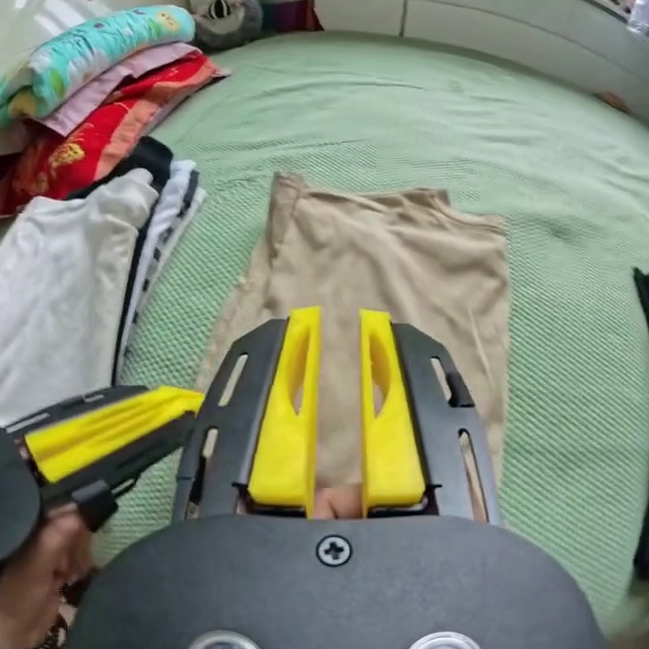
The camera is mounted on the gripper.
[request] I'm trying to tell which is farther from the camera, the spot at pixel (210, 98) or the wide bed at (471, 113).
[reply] the spot at pixel (210, 98)
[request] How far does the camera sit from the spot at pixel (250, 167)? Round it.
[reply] 20 inches
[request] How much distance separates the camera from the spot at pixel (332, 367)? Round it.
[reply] 12 inches
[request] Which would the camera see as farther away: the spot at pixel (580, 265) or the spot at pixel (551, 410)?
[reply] the spot at pixel (580, 265)
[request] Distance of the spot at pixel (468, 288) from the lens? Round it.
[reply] 13 inches
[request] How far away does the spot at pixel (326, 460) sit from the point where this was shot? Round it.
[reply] 11 inches
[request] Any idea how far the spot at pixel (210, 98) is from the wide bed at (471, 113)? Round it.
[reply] 30 inches
